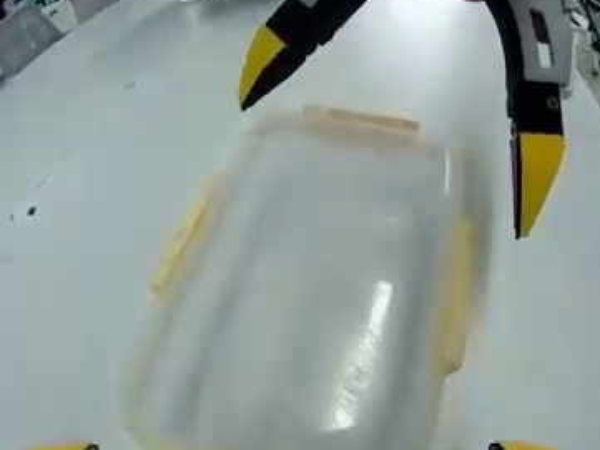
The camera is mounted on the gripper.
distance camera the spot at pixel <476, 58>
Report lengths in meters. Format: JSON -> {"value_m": 0.381}
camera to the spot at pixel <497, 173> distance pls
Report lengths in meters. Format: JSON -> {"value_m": 0.251}
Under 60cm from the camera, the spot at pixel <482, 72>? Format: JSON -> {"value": true}
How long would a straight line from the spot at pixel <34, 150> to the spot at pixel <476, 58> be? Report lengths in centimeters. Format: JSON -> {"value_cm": 57.4}
